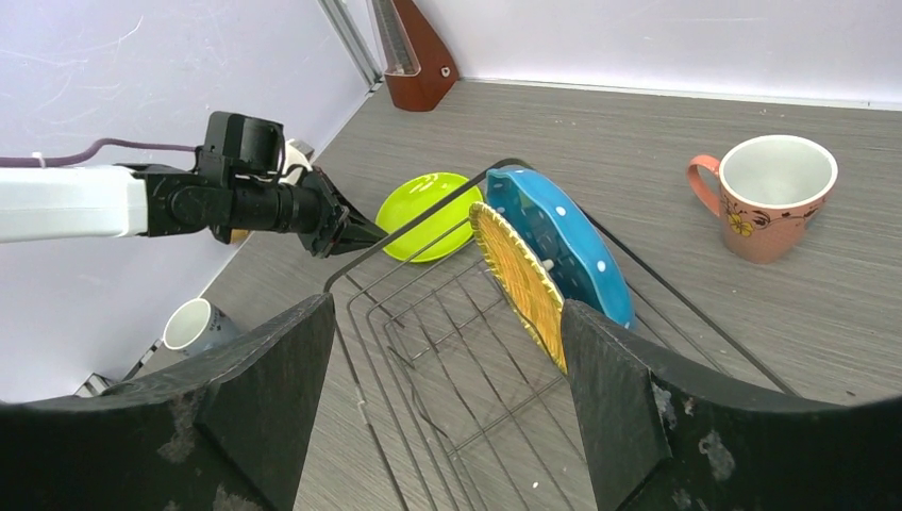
### If the gripper needs to reach the pink mug, does it go right or left from the camera's viewpoint?
right

### Should a rope on the pink mug be pulled leftwards to centre it in the frame?
yes

